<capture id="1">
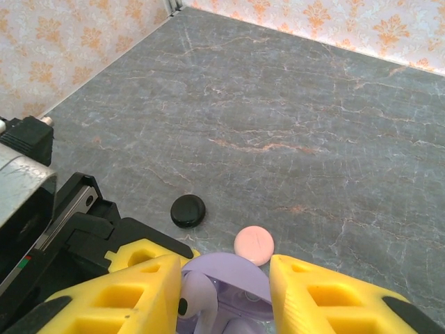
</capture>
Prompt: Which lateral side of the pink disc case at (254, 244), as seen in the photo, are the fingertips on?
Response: left

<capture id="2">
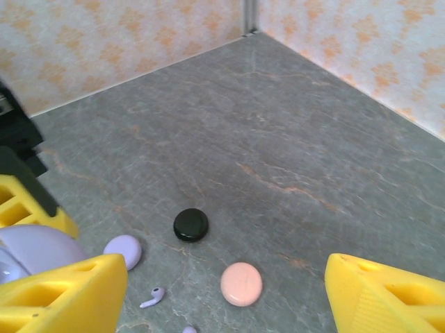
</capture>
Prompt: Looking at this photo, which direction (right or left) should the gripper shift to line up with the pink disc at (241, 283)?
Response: right

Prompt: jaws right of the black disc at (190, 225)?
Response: yes

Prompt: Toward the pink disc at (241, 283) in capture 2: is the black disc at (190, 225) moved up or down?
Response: down

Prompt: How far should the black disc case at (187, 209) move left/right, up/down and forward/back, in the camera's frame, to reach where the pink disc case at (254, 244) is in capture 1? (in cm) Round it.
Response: 9 centimeters right / 4 centimeters down / 4 centimeters back

